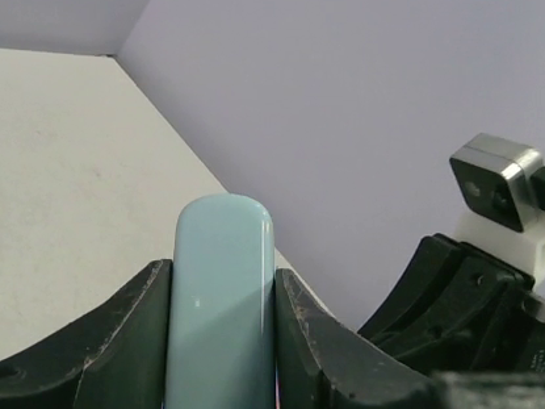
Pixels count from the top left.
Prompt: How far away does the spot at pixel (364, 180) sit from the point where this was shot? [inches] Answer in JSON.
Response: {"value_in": 31.5}

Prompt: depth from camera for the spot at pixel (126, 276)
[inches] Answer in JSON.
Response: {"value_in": 23.0}

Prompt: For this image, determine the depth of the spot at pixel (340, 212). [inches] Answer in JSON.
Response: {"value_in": 32.5}

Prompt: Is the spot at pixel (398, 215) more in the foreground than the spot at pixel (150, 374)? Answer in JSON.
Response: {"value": false}

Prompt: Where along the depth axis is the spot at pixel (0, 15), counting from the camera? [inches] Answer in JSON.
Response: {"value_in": 27.5}

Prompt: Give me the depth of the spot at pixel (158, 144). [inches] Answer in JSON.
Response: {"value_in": 32.5}

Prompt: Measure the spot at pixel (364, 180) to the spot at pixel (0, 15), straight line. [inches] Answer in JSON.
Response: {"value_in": 22.6}

